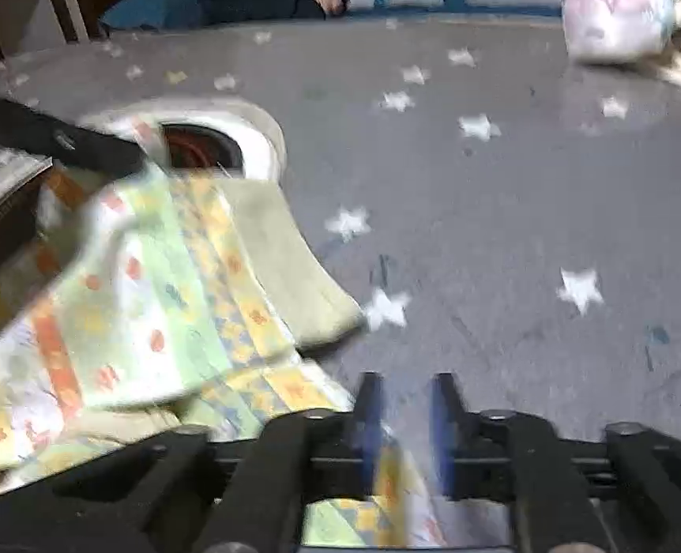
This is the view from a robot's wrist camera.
the surface at x=503, y=429 z-depth (centimetres) ... 9
depth separation the grey star-printed tablecloth near x=562, y=212 to the surface at x=38, y=18 (centimetres) ... 240
the surface at x=295, y=9 z-depth (centimetres) ... 140
the surface at x=533, y=130 z-depth (centimetres) ... 36
